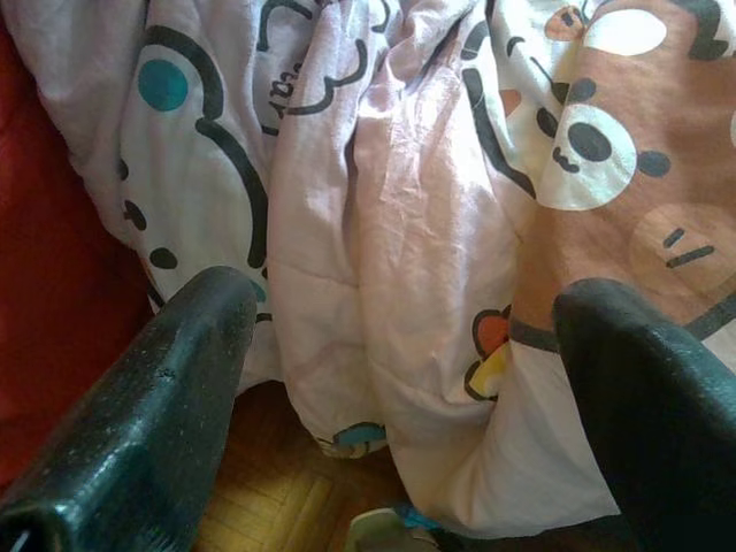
Operator: How far away from the viewer does pixel (43, 360) sit?
A: 33.7 cm B: 22.6 cm
Robot: A
Operator: How far does the camera sit from pixel (168, 396)?
A: 3.6 cm B: 6.2 cm
Robot: B
Operator: What's the as-the-crow-flies distance from pixel (493, 161) to pixel (168, 396)?
A: 21.9 cm B: 12.6 cm
Robot: A
Operator: What's the camera's distance to pixel (643, 251)?
A: 40.6 cm B: 20.6 cm C: 157.1 cm D: 79.8 cm
Robot: B
Operator: Quick one: depth of pixel (638, 112)?
A: 22.2 cm B: 33.8 cm
Robot: A
